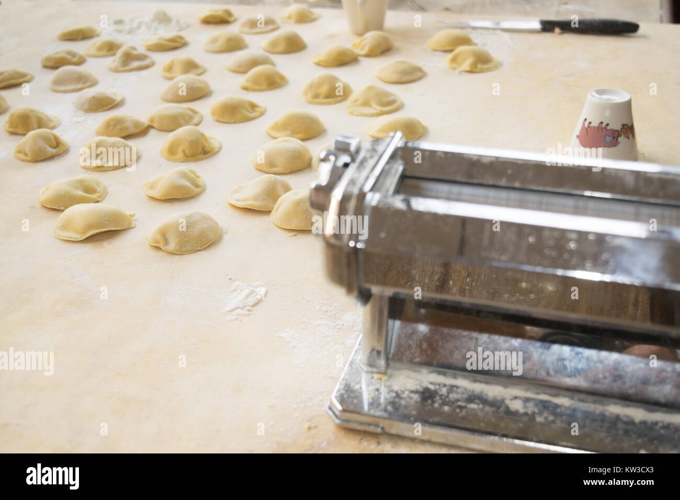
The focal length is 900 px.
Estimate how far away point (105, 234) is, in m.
0.689
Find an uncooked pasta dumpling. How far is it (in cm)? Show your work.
Location: (90, 221)
Endpoints: (54, 226), (134, 214)
Apparent size = √((134 - 54)² + (226 - 214)²) = 81 px
Physical size ≈ 6.1 cm
Depth = focal length · physical size / apparent size = 900 · 6.1 / 81 = 67.8 cm
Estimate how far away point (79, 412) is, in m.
0.548
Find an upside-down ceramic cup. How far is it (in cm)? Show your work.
Location: (607, 125)
Endpoints: (602, 88), (611, 158)
Apparent size = √((611 - 602)² + (158 - 88)²) = 71 px
Physical size ≈ 5.4 cm
Depth = focal length · physical size / apparent size = 900 · 5.4 / 71 = 68.5 cm
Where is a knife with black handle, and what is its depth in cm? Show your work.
Location: (555, 24)
Endpoints: (439, 21), (639, 26)
Apparent size = √((639 - 439)² + (26 - 21)²) = 200 px
Physical size ≈ 22.0 cm
Depth = focal length · physical size / apparent size = 900 · 22.0 / 200 = 99.0 cm
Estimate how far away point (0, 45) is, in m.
1.055
